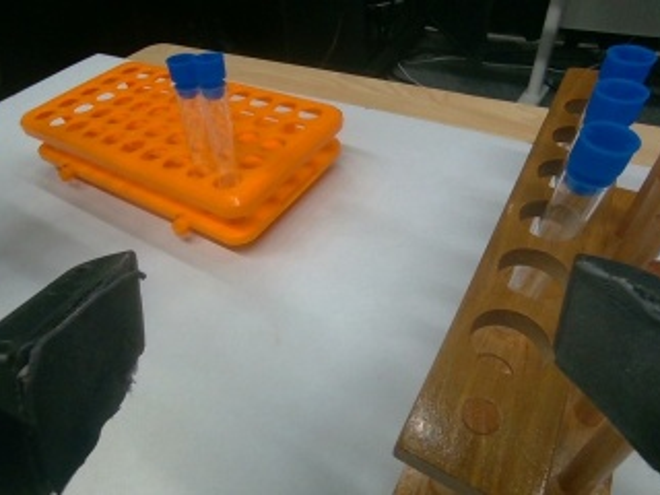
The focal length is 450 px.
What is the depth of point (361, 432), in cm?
20.2
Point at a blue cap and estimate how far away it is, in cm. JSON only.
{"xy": [607, 141], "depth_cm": 13.4}
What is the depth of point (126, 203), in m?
0.346
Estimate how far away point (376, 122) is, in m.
0.391
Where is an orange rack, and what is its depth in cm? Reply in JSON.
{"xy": [108, 128], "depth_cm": 33.3}
